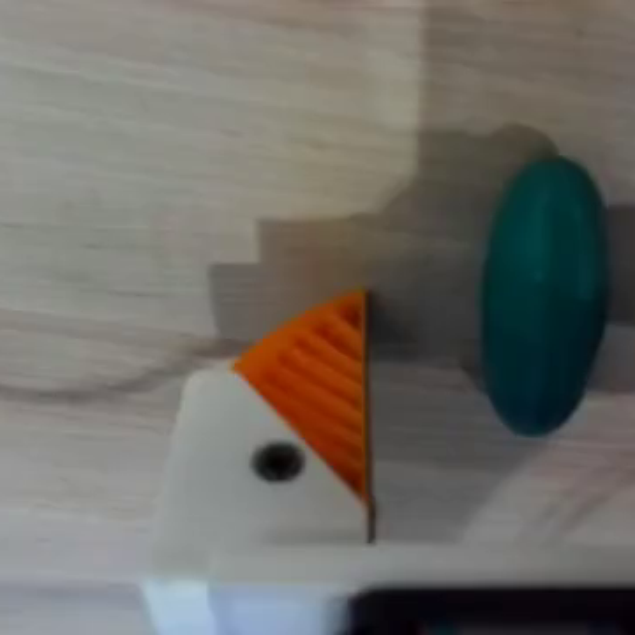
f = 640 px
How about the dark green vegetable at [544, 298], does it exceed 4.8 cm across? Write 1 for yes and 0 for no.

0

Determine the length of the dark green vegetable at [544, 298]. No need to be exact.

8 cm

